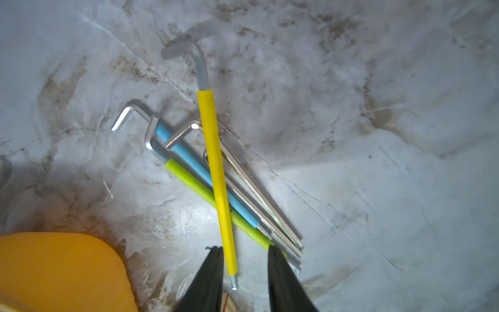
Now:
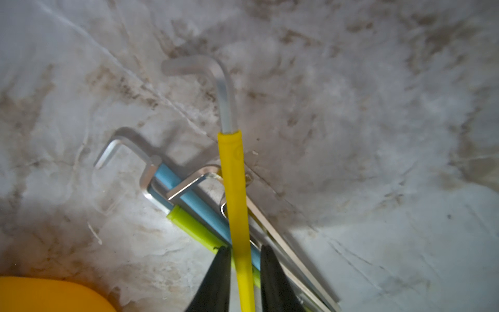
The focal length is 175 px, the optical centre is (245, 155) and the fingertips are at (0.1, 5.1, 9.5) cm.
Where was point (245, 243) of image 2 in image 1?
[221, 179]
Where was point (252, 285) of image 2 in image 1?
[230, 222]
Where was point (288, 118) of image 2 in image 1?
[248, 87]
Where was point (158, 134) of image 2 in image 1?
[158, 103]
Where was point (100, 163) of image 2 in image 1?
[116, 126]
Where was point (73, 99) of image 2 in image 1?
[99, 80]
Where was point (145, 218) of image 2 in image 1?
[147, 172]
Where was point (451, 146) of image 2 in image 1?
[359, 101]
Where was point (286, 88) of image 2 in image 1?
[244, 65]
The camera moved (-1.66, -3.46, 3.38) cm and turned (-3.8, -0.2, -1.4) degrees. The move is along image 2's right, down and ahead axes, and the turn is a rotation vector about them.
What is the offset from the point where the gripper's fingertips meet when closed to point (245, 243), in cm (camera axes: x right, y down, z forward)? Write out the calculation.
Same point in image 1: (221, 179)
Lens distortion: small
Corrected for the turn = (221, 179) rotated by (3.8, 0.2, 1.4) degrees = (221, 167)
Shift in y = 167 - 243 = -76 px
Pixels from centre = 167 - 155 = 12 px
Depth = (focal length × move down - pixels from centre × move ahead) / shift = (175 × (-3.46) - 12 × 3.38) / (-76) = (-605.5 - 40.56) / (-76) = -646.06 / (-76) = 8.5 cm
Right of the camera ≈ 0.0 cm
Down from the camera ≈ 4.0 cm
From the fingertips = (right, down, depth) - fingertips = (0.0, 4.0, 8.5) - (0.1, 5.1, 9.5) = (-0.1, -1.1, -1.0) cm
Would the fingertips close on that exact spot? maybe
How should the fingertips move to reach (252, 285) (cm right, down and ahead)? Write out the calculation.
Same point in image 1: (230, 222)
Lens distortion: small
Corrected for the turn = (230, 222) rotated by (3.8, 0.2, 1.4) degrees = (229, 209)
Shift in y = 209 - 285 = -76 px
Pixels from centre = 209 - 155 = 54 px
Depth = (focal length × move down - pixels from centre × move ahead) / shift = (175 × (-3.46) - 54 × 3.38) / (-76) = (-605.5 - 182.52) / (-76) = -788.02 / (-76) = 10.4 cm
Right of the camera ≈ 0.4 cm
Down from the camera ≈ 7.2 cm
From the fingertips = (right, down, depth) - fingertips = (0.4, 7.2, 10.4) - (0.1, 5.1, 9.5) = (0.3, 2.1, 0.9) cm
Would the fingertips close on that exact spot? no
